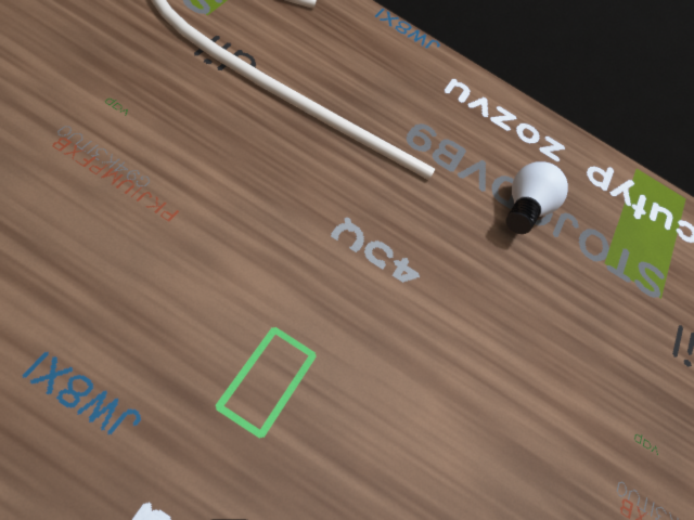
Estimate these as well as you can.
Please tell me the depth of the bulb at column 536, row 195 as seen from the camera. The depth of the bulb at column 536, row 195 is 280 millimeters.
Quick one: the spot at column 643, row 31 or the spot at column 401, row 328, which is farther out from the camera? In terms of distance to the camera, between the spot at column 401, row 328 and the spot at column 643, row 31 the larger belongs to the spot at column 643, row 31.
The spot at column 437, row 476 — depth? From where the picture was taken, the spot at column 437, row 476 is about 220 millimeters away.
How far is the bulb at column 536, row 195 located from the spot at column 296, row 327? The segment joining the bulb at column 536, row 195 and the spot at column 296, row 327 has a length of 121 millimeters.
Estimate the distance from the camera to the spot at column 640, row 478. The camera is separated from the spot at column 640, row 478 by 243 millimeters.
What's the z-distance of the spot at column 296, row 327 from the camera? The range from the camera to the spot at column 296, row 327 is 234 millimeters.
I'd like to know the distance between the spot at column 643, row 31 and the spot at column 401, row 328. The direct distance between the spot at column 643, row 31 and the spot at column 401, row 328 works out to 419 millimeters.
